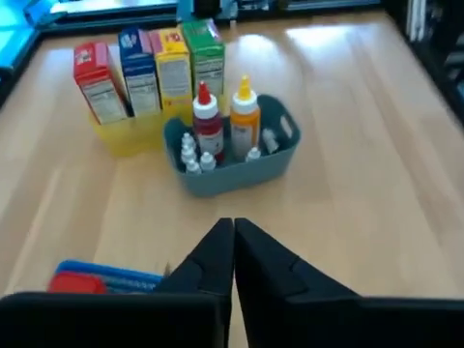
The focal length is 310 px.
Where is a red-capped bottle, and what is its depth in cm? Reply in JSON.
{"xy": [206, 115], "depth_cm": 35.2}
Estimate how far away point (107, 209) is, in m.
0.397
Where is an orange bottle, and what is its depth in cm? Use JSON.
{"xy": [245, 116], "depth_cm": 35.5}
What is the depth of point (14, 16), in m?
2.737
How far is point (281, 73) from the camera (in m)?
0.527
